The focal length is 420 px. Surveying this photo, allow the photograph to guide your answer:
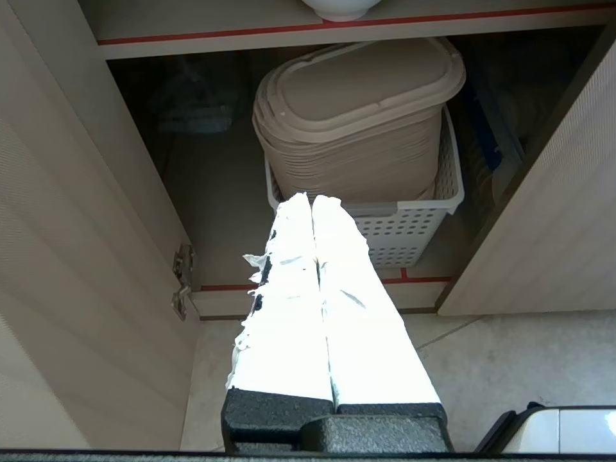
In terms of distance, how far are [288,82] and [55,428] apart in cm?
42.3

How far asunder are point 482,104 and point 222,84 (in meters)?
0.549

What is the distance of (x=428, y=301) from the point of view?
2.336 ft

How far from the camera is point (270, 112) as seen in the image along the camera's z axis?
1.626 feet

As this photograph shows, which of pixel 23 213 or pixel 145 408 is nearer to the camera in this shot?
pixel 23 213

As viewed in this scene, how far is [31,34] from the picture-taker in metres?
0.294

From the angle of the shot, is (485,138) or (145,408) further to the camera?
(485,138)

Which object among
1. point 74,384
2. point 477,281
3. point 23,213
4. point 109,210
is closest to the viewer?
point 23,213

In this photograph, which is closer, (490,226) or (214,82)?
(490,226)

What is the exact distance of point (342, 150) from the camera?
19.81 inches

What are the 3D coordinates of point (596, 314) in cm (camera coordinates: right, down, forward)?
(50.4, 14.7, 76.7)

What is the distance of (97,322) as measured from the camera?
37.8 cm

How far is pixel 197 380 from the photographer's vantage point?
70.1cm

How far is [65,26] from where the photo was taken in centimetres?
33.9

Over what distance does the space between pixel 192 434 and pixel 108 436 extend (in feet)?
0.931

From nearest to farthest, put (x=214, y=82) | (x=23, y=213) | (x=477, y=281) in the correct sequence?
(x=23, y=213), (x=477, y=281), (x=214, y=82)

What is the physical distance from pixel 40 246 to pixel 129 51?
8.46 inches

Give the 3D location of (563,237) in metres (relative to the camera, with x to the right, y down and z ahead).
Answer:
(0.297, 0.008, 0.509)

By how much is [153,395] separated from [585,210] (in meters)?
0.541

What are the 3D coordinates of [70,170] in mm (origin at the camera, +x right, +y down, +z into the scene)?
(-200, -51, 336)

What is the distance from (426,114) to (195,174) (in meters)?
0.515

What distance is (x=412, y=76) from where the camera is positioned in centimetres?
48.7

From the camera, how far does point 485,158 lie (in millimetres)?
624
